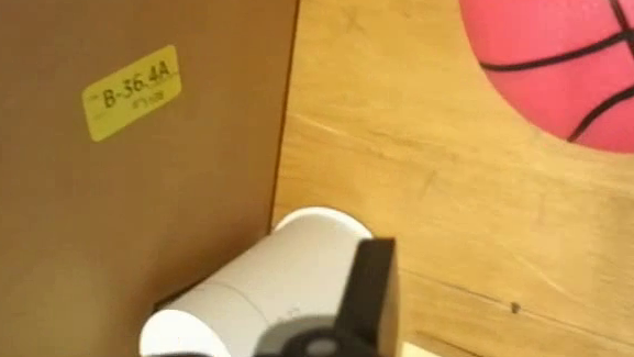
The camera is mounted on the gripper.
white cup pixel	(255, 296)
estimated depth of the spot at (582, 270)	36.0 centimeters.
d_depth(the spot at (569, 297), the cardboard box @ (31, 9))	7.6 centimeters.
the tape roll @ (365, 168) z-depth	Not in frame.
